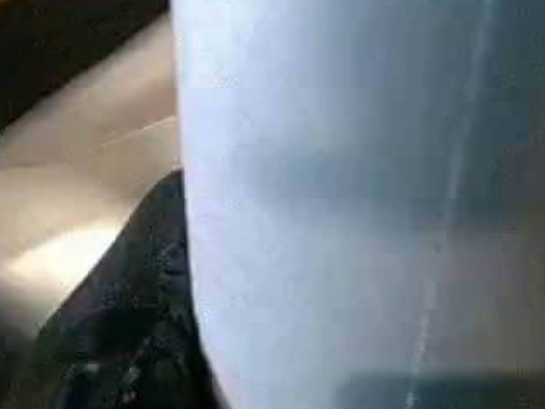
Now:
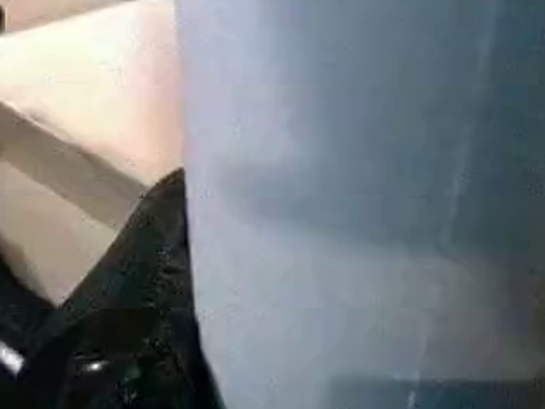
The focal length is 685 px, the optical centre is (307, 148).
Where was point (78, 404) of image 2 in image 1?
on the gripper
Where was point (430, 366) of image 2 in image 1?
moved
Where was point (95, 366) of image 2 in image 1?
on the gripper
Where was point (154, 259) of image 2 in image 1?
on the gripper
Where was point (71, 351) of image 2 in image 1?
on the gripper
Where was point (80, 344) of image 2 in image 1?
on the gripper
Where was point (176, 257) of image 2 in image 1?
on the gripper
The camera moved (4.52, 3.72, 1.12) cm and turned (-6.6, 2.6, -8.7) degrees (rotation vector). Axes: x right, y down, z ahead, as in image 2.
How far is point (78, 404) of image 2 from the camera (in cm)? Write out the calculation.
Match in image 1: it moves with the camera, so can't triangulate
Depth ~ 5.9 cm
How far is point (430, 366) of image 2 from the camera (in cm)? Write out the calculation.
Match in image 1: it moved, so can't triangulate
Depth ~ 6.0 cm
